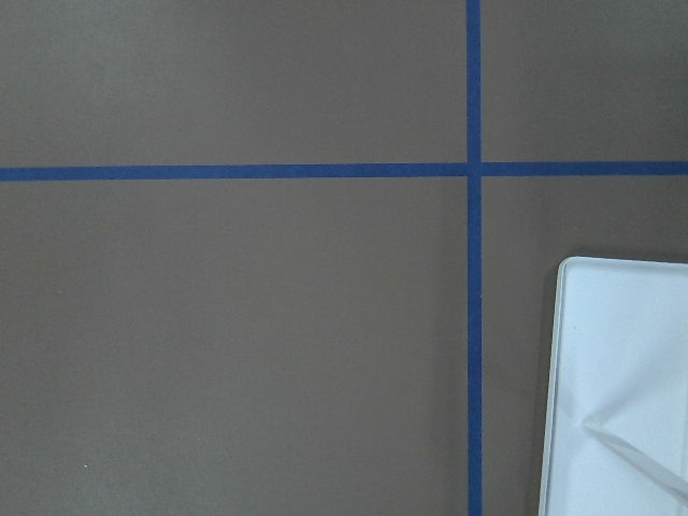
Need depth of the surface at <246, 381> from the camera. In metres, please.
0.368

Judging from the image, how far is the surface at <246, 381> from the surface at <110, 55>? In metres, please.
0.263

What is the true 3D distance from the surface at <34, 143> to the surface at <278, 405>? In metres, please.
0.268

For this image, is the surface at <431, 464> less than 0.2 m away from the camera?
no

